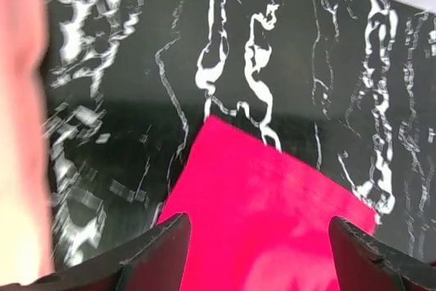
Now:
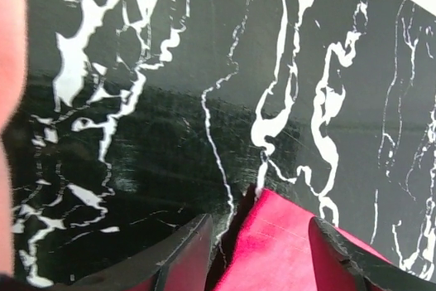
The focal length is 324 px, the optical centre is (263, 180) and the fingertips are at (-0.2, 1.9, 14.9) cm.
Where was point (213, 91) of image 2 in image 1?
[162, 51]
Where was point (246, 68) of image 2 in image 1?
[186, 35]
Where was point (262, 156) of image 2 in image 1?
[206, 95]
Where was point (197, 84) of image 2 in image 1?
[151, 47]
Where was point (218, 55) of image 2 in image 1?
[164, 28]
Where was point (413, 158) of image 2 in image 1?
[350, 100]
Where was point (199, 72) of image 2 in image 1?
[152, 40]
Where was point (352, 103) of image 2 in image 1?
[279, 56]
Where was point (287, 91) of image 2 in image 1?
[220, 49]
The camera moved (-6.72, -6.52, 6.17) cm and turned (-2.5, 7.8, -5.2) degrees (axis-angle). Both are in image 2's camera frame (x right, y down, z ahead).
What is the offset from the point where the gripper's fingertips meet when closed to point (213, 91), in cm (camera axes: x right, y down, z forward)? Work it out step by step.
Match in image 1: (162, 51)
Lens distortion: small
Corrected for the turn = (162, 51) rotated by (2.5, -7.8, 5.2) degrees = (123, 16)
Parallax in x = 123 − 213 = -90 px
Pixels from centre = 123 − 263 = -140 px
Depth = (focal length × move right − pixels from centre × move ahead) / parallax = (324 × (-6.72) − (-140) × 6.17) / (-90) = (-2177.28 − (-863.8)) / (-90) = -1313.48 / (-90) = 14.6 cm
Right of the camera = (x − centre x) × depth / focal length = (213 − 263) × 14.6 / 324 = -2.3 cm
Down from the camera = (y − centre y) × depth / focal length = (91 − 180) × 14.6 / 324 = -4.0 cm
Offset = (right, down, depth) − fingertips = (-2.3, -4.0, 14.6) − (-0.2, 1.9, 14.9) = (-2.1, -5.9, -0.3) cm
Between the fingers? no
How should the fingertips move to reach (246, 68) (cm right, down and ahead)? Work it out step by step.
Match in image 1: (186, 35)
Lens distortion: small
Corrected for the turn = (186, 35) rotated by (2.5, -7.8, 5.2) degrees = (151, 2)
Parallax in x = 151 − 246 = -95 px
Pixels from centre = 151 − 263 = -112 px
Depth = (focal length × move right − pixels from centre × move ahead) / parallax = (324 × (-6.72) − (-112) × 6.17) / (-95) = (-2177.28 − (-691.04)) / (-95) = -1486.24 / (-95) = 15.6 cm
Right of the camera = (x − centre x) × depth / focal length = (246 − 263) × 15.6 / 324 = -0.8 cm
Down from the camera = (y − centre y) × depth / focal length = (68 − 180) × 15.6 / 324 = -5.4 cm
Offset = (right, down, depth) − fingertips = (-0.8, -5.4, 15.6) − (-0.2, 1.9, 14.9) = (-0.6, -7.3, 0.7) cm
Between the fingers? no
